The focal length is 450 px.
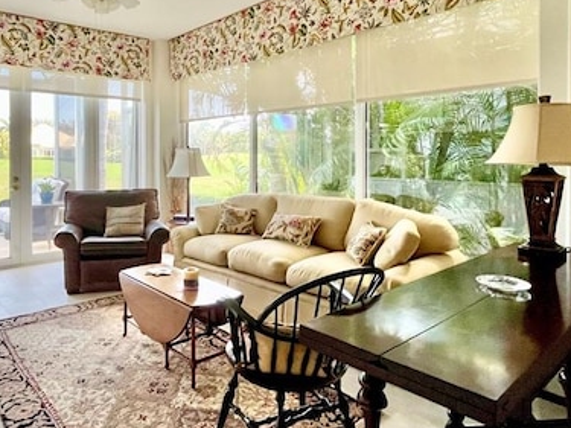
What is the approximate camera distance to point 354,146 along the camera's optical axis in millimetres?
3978

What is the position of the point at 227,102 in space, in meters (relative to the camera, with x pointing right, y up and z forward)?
(-0.68, 1.28, 5.03)

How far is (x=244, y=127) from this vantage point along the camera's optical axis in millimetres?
4969

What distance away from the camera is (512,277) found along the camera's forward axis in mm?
1873

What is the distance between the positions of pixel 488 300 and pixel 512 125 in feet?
3.02

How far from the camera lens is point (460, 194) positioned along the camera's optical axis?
3418 millimetres

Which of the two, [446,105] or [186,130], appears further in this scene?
[186,130]

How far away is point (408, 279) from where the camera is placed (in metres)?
2.72

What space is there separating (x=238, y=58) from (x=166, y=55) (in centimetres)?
146

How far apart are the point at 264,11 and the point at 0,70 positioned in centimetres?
291

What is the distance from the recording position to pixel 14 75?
4575 millimetres

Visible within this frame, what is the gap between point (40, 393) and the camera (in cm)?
235

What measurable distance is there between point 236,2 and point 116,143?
2403 millimetres

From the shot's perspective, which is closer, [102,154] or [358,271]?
[358,271]

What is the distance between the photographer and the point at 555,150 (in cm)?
201

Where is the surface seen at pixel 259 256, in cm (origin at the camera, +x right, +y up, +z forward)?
(-21, -30, 341)

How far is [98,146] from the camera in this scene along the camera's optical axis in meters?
5.35

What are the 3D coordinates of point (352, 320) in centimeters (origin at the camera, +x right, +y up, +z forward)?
(19, -31, 141)

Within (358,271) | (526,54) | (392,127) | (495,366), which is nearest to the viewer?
(495,366)

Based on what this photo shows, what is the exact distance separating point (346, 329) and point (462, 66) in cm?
252

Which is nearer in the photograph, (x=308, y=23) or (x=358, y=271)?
(x=358, y=271)

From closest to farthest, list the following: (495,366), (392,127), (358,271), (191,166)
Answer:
(495,366)
(358,271)
(392,127)
(191,166)

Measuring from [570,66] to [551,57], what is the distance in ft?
0.36
